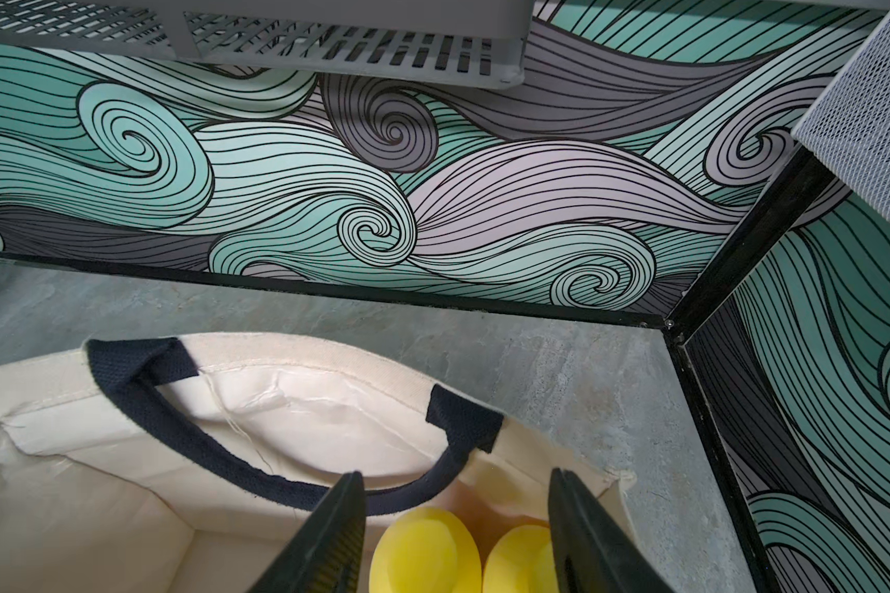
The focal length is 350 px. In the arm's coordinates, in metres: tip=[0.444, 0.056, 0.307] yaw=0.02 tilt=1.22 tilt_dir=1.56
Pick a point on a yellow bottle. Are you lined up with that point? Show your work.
Yellow bottle: at (425, 560)
Spot straight below the gripper: (438, 550)
Error right in the image ≈ -0.006 m
Error up in the image ≈ -0.003 m
Image right, in the arm's axes = (cos(yaw), sin(yaw)) = (cos(0.02), sin(0.02)) = (1.000, 0.020)
Image up, in the arm's axes = (-sin(yaw), cos(yaw)) = (-0.020, 1.000)
Move = error right × image right + error up × image up = -0.006 × (1.000, 0.020) + (-0.003) × (-0.020, 1.000) = (-0.006, -0.003) m
New position = tip + move = (0.444, 0.056) + (-0.006, -0.003) = (0.438, 0.053) m
Distance to move = √((-0.006)² + (-0.003)²) = 0.007 m
Lined up (within 0.02 m)? 0.007 < 0.02, so yes
